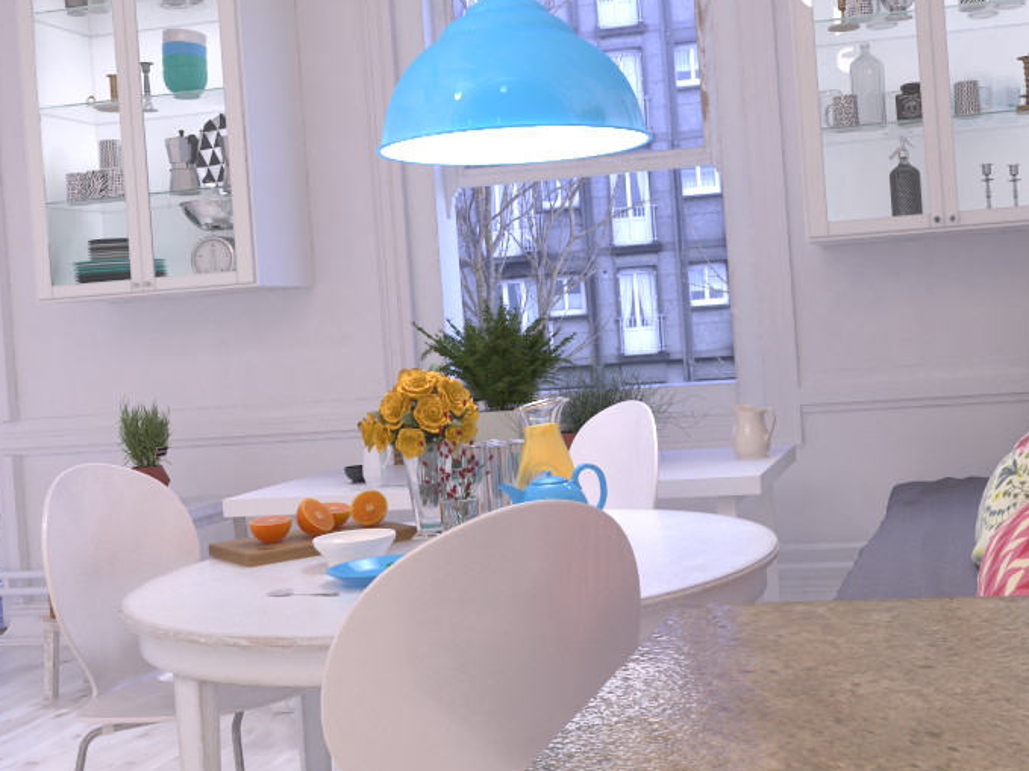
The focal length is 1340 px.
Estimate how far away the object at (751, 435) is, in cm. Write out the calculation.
Opposite edges: (751, 405), (751, 459)
Actual size ~ 15.5 cm
Apparent size = 459 - 405 = 54 px
Distance from the camera = focal length * actual size / apparent size = 1340 * 15.5 / 54 = 384.6 cm
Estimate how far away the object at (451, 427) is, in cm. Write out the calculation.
Opposite edges: (392, 445), (478, 417)
Actual size ~ 29.3 cm
Apparent size = sqrt((478 - 392)**2 + (445 - 417)**2) = 90 px
Distance from the camera = focal length * actual size / apparent size = 1340 * 29.3 / 90 = 436.2 cm
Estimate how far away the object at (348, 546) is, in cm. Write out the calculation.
Opposite edges: (314, 548), (395, 531)
Actual size ~ 15.0 cm
Apparent size = sqrt((395 - 314)**2 + (548 - 531)**2) = 83 px
Distance from the camera = focal length * actual size / apparent size = 1340 * 15.0 / 83 = 242.2 cm
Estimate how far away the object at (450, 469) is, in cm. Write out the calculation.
Opposite edges: (449, 422), (449, 528)
Actual size ~ 19.2 cm
Apparent size = 528 - 422 = 106 px
Distance from the camera = focal length * actual size / apparent size = 1340 * 19.2 / 106 = 242.7 cm
